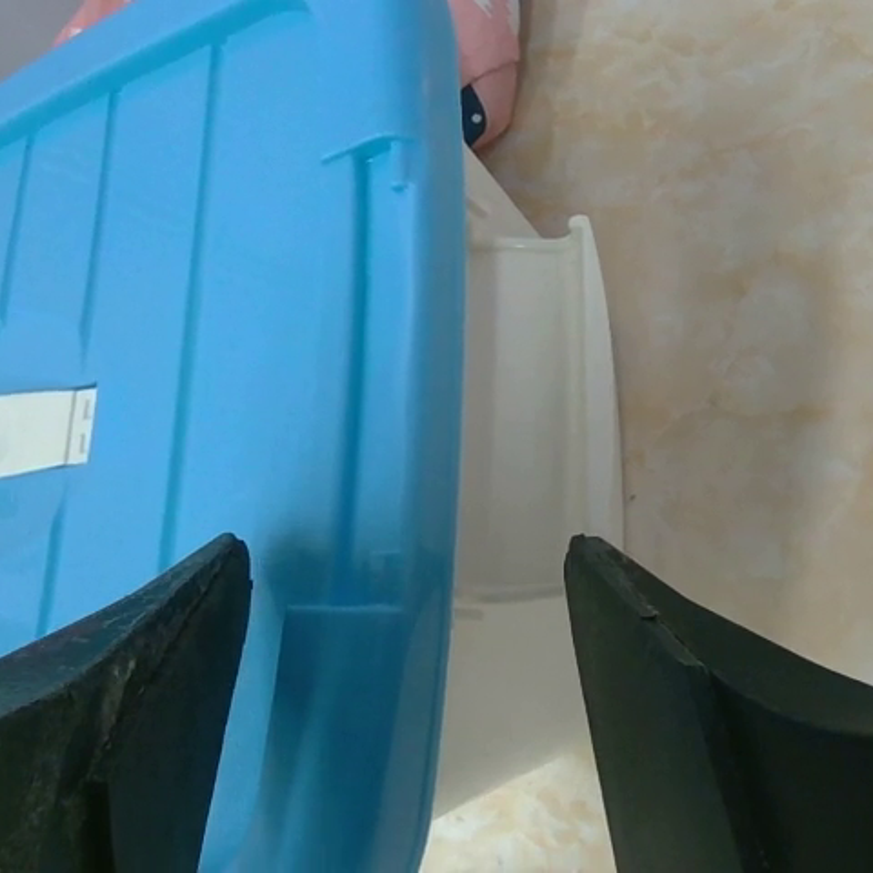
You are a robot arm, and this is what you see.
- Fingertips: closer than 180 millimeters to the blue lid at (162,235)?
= Yes.
